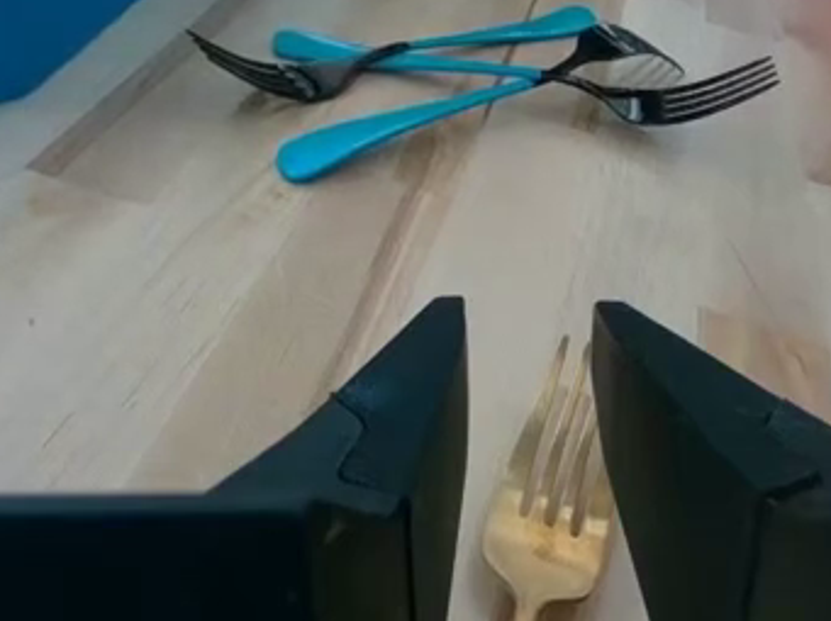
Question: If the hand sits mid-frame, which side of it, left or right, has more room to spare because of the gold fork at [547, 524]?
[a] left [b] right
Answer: [a]

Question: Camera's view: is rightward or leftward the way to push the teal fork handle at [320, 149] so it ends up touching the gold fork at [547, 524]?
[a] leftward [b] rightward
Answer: [b]

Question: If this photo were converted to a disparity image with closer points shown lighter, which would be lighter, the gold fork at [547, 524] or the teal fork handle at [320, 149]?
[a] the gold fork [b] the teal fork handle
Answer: [a]

